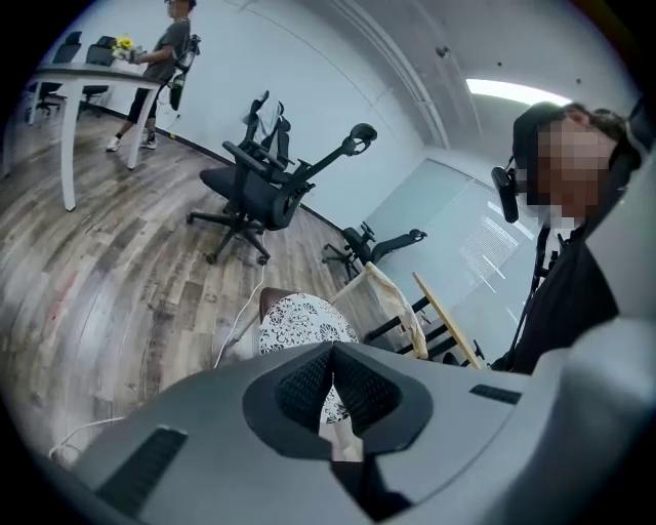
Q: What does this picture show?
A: It is a wide-angle view over a gripper in an office-like room, with chairs, a table and two people.
Q: Depth reading at the surface at <321, 253>? Report lengths in metres.
A: Somewhere near 2.01 m.
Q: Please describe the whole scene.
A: A gripper with dark, textured jaws fills the bottom of the view, and beyond it is a seat with a black and white pattern. Several black office chairs stand on a wood-look floor, and a person is by a white table at the upper left. Another person in dark clothes, with a blurred face, is close by on the right.
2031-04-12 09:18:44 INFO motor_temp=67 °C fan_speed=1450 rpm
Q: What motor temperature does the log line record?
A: The log line records a motor temperature of 67 °C.
Q: What's the distance from my viewpoint to the round white fabric cushion seen at <298, 320>? Report lengths in metres.
A: Roughly 0.47 m from the viewpoint.
Q: Is the surface at <276, 294> farther from the camera than the surface at <358, 313>? Yes or no?
A: No.
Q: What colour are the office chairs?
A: The office chairs are black.
